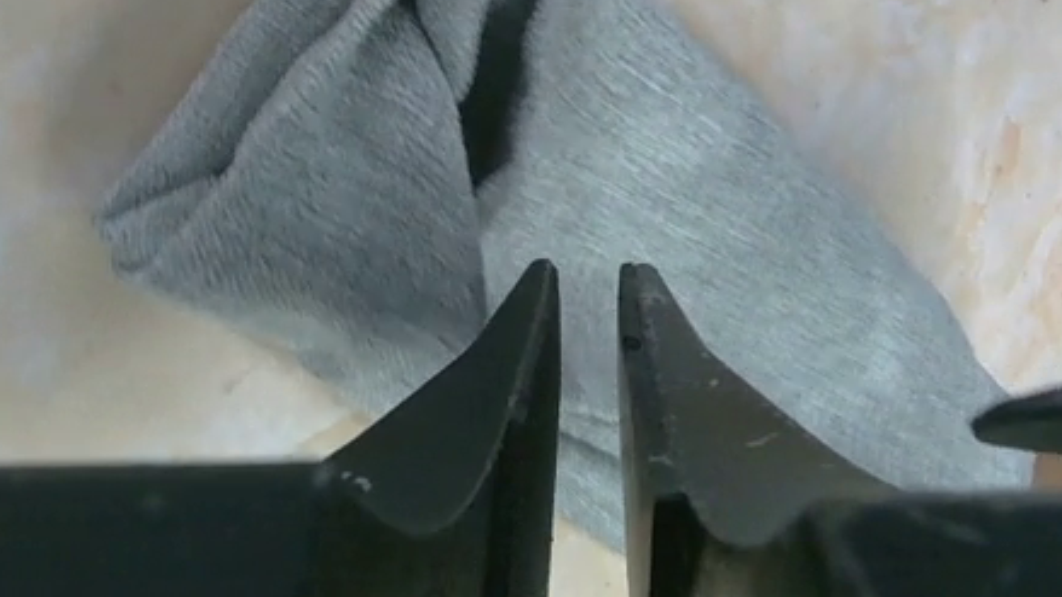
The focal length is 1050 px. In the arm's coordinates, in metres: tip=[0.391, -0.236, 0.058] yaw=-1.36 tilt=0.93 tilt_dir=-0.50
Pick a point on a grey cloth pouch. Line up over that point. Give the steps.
Grey cloth pouch: at (463, 117)
Spot straight below the gripper: (479, 246)
Error right in the picture ≈ 0.005 m
Error up in the picture ≈ 0.019 m
Picture right, in the arm's axes = (cos(yaw), sin(yaw)) = (cos(-1.36), sin(-1.36)) = (0.209, -0.978)
Picture up, in the arm's axes = (-sin(yaw), cos(yaw)) = (0.978, 0.209)
Move = error right × picture right + error up × picture up = 0.005 × (0.209, -0.978) + 0.019 × (0.978, 0.209) = (0.020, -0.001) m
Target = tip + move = (0.391, -0.236) + (0.020, -0.001) = (0.411, -0.237) m
Distance to move = √(0.020² + (-0.001)²) = 0.02002 m
Already lined up (within 0.02 m)? 0.02002 ≥ 0.02, so no
